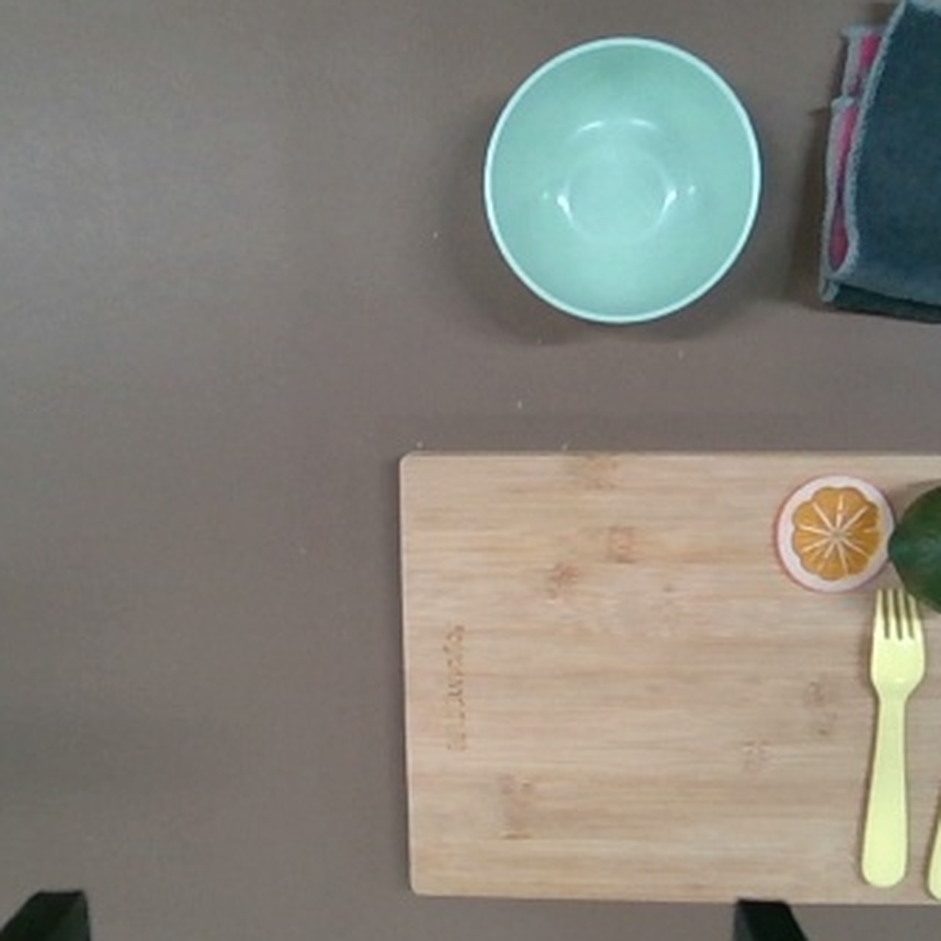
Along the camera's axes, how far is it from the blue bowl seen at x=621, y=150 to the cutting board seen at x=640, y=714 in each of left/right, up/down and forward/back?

Right: 1.6 centimeters, down: 27.6 centimeters and forward: 5.0 centimeters.

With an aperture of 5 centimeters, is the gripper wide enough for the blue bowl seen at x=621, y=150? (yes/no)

No.

